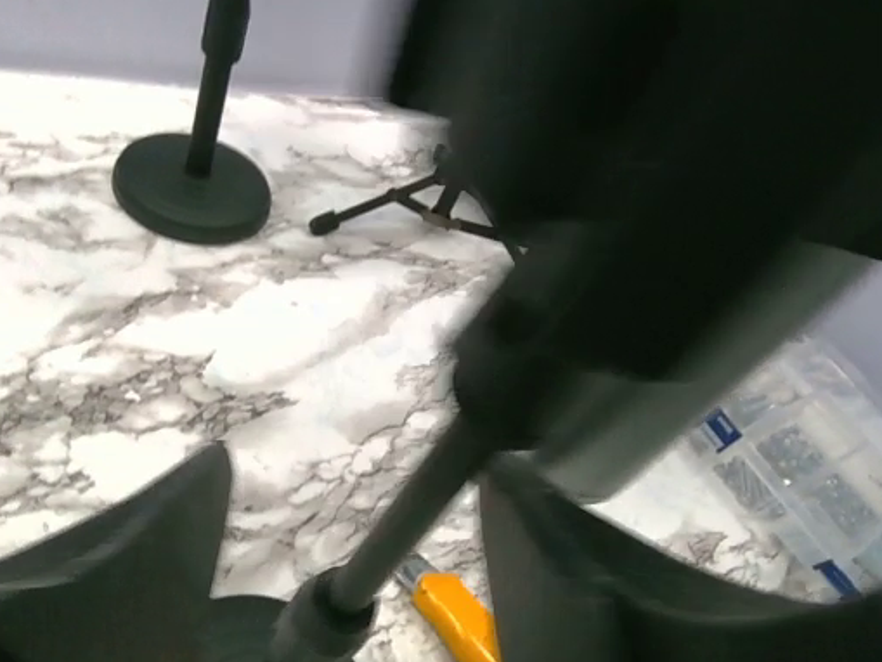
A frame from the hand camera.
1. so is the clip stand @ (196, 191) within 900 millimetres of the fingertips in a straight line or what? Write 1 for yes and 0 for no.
1
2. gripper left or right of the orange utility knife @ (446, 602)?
left
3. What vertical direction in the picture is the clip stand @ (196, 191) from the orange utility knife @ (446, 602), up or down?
up
